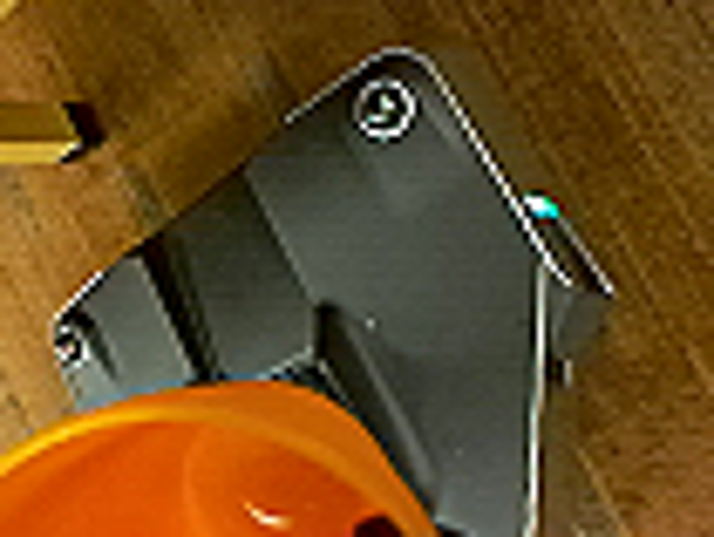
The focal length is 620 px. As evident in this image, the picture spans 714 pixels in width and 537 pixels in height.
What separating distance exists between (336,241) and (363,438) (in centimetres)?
47.5

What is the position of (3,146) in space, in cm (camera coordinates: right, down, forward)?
(-51.6, -17.9, 86.1)

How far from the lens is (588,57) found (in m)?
0.761

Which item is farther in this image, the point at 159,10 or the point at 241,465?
the point at 159,10

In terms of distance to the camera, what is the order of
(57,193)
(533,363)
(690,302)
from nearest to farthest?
(533,363), (690,302), (57,193)

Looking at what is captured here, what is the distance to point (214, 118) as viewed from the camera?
3.173ft

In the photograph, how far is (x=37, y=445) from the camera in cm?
12.1

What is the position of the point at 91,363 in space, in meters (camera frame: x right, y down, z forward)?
(-0.353, 0.127, 0.792)

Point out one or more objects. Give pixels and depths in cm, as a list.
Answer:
- orange bowl (166, 499): 15.2 cm

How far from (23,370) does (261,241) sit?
895mm

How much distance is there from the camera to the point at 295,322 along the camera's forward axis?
2.163ft

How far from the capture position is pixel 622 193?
77.8 cm

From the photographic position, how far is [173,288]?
0.755 meters

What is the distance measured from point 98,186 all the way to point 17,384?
537mm

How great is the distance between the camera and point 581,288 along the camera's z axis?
0.544m

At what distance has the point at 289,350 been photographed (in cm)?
67.9

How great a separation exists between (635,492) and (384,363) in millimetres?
463

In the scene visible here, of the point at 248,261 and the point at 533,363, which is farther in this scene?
the point at 248,261
